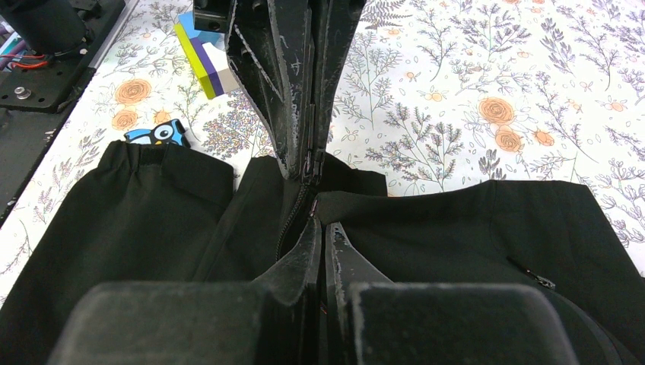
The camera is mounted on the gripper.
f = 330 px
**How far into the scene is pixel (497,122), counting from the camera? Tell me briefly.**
Looks like 35.2 centimeters.

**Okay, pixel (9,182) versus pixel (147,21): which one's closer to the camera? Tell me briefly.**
Pixel (9,182), by the look of it.

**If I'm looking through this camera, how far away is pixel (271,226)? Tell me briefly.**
Its depth is about 26.8 centimeters.

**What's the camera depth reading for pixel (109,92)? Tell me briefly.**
I'd estimate 36.5 centimeters.

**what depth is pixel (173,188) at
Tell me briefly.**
Depth: 26.9 centimeters.

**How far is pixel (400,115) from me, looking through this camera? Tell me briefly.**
The camera is 35.4 centimeters from pixel (400,115).

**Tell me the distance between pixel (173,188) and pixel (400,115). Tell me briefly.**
23.6 centimeters or so.

